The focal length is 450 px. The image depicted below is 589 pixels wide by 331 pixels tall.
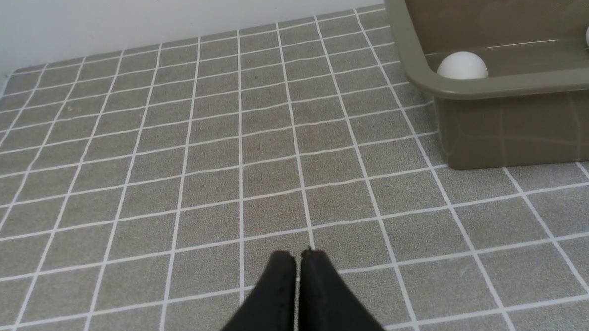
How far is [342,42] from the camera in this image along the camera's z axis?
506 mm

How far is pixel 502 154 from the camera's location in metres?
0.310

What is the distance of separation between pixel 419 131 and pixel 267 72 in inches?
6.96

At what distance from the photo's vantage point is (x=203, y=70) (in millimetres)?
489

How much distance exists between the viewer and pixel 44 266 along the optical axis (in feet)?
0.996

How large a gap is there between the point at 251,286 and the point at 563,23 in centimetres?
39.1

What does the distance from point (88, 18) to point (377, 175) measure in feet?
1.294

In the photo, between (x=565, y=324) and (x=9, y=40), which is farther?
(x=9, y=40)

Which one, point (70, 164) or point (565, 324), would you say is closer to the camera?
point (565, 324)

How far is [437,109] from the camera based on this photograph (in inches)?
11.68

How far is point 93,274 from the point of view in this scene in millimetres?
295

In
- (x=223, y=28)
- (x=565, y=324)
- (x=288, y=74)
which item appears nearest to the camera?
(x=565, y=324)

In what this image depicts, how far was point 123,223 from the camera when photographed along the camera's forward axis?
0.327 m

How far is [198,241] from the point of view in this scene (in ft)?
1.010

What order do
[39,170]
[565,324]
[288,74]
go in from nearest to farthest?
[565,324], [39,170], [288,74]

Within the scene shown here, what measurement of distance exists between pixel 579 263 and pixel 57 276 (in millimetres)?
328

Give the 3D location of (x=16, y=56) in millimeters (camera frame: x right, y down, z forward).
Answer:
(-332, -130, 537)

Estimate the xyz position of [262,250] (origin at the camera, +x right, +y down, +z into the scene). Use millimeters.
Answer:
(-21, 56, 298)

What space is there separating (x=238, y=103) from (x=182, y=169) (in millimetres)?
98

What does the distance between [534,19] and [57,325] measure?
1.546ft

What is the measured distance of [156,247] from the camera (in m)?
0.307

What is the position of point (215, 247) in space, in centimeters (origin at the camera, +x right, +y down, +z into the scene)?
(-5.3, 5.5, 30.3)

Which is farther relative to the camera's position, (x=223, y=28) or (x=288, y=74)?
(x=223, y=28)
